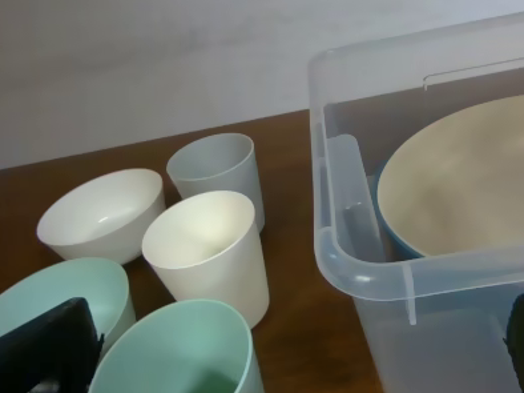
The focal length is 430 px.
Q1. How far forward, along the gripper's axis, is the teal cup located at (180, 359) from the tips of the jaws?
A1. 9.5 centimeters.

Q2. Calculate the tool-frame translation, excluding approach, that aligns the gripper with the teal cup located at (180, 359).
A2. Left: 7.0 centimeters; down: 12.7 centimeters.

